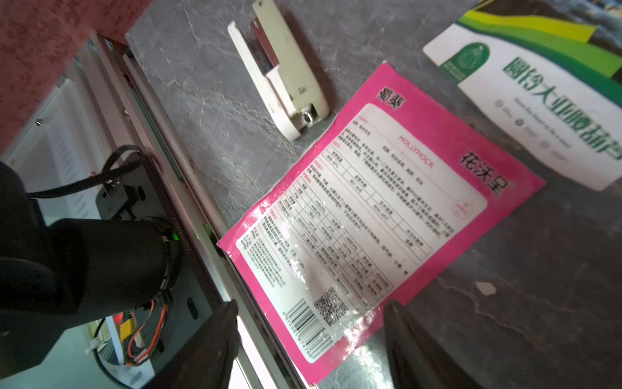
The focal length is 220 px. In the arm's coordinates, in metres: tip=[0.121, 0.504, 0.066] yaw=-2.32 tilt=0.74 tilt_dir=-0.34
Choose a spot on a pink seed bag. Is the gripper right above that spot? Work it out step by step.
Pink seed bag: pixel (370, 216)
Going straight down, the gripper lands at: (334, 290)
Error right in the image ~ 0.024 m
Error up in the image ~ 0.044 m
Image right, in the arm's axes = (cos(yaw), sin(yaw)) = (cos(-2.32), sin(-2.32)) = (-0.681, -0.732)
Image up, in the arm's axes = (-sin(yaw), cos(yaw)) = (0.732, -0.681)
Move = error right * image right + error up * image up = 0.024 * (-0.681, -0.732) + 0.044 * (0.732, -0.681) = (0.016, -0.048) m
Goal = tip + move = (0.121, 0.504) + (0.016, -0.048) = (0.137, 0.456) m
Length of the move = sqrt(0.016**2 + (-0.048)**2) = 0.051 m
Lined up (within 0.02 m)? 0.051 >= 0.02, so no
